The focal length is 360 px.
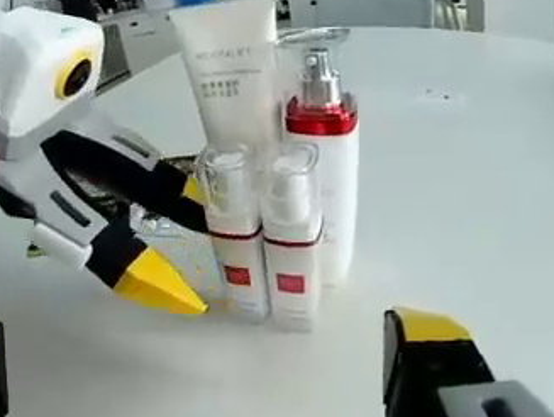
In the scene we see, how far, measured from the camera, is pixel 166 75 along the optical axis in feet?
2.474

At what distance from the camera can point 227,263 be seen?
195 mm

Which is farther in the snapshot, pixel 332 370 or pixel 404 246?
pixel 404 246

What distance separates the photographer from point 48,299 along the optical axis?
247 millimetres

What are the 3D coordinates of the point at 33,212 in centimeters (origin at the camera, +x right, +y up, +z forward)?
(-12.0, -0.5, 14.8)

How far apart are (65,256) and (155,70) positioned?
786 mm

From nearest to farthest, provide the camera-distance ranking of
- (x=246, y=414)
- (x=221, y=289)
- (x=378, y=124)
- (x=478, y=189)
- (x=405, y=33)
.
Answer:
(x=246, y=414)
(x=221, y=289)
(x=478, y=189)
(x=378, y=124)
(x=405, y=33)

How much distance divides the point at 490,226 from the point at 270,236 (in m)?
0.216

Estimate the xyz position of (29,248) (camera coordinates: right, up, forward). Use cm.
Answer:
(-24.8, -4.9, 30.0)

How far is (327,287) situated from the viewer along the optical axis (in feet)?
0.822

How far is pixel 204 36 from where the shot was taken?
0.174 meters

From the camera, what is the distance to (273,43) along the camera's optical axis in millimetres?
172

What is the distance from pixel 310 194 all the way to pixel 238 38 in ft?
0.294

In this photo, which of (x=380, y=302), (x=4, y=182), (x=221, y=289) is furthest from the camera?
(x=221, y=289)

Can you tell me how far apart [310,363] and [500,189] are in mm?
252

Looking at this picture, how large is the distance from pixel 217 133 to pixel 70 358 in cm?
18.6

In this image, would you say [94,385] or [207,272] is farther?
[207,272]

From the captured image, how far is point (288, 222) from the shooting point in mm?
168

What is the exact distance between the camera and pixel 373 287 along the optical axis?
24.6 cm

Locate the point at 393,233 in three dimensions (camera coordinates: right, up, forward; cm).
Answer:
(9.8, -2.2, 28.5)

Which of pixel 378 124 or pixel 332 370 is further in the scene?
pixel 378 124

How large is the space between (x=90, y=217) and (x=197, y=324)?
109 millimetres

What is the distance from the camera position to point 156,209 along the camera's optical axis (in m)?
0.209
